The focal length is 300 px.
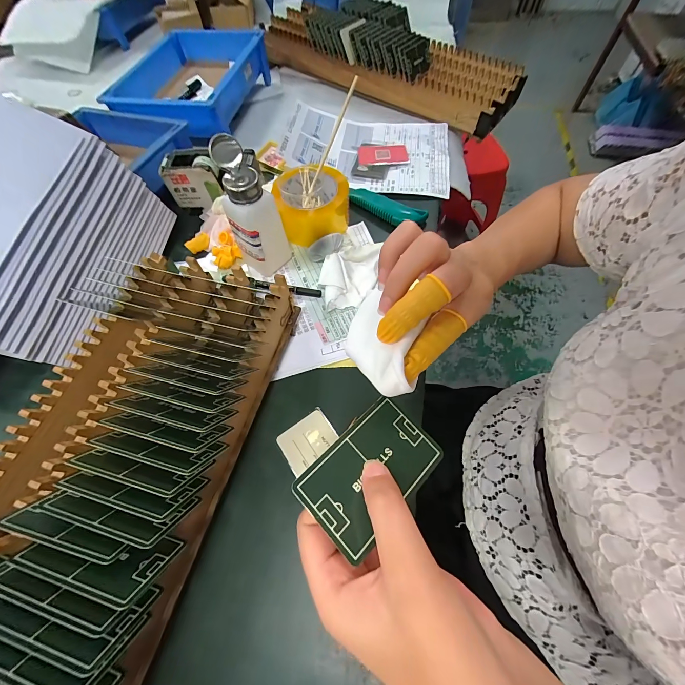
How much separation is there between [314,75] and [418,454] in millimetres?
811

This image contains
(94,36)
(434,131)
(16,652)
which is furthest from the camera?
(94,36)

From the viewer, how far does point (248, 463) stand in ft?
0.997

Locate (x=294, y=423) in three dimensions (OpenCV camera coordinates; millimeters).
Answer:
(-52, 87, 322)

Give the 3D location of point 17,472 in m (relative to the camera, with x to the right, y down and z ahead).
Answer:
(-0.272, 0.109, 0.250)

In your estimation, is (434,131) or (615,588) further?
(434,131)

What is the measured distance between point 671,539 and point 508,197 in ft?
5.591

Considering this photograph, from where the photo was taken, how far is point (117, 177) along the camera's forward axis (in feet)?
1.192

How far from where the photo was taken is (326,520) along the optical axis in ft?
0.532

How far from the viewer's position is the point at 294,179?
43.9cm

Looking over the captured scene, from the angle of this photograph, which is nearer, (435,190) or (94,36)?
(435,190)

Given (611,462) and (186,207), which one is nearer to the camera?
(611,462)

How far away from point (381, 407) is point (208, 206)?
0.437 metres

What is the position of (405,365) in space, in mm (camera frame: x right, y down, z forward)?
(39, 14, 186)

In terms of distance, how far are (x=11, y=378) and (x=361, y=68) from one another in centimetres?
74.6

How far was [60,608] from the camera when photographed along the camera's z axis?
0.169m

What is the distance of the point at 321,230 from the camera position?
0.432 metres

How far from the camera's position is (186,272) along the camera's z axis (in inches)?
13.05

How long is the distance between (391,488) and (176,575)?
0.213 m

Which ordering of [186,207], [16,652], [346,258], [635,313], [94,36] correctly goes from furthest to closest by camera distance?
[94,36]
[186,207]
[346,258]
[635,313]
[16,652]

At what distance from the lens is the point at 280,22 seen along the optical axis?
638 mm

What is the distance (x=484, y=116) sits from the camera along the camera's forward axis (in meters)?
0.540

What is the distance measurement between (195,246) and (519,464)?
50.7 cm
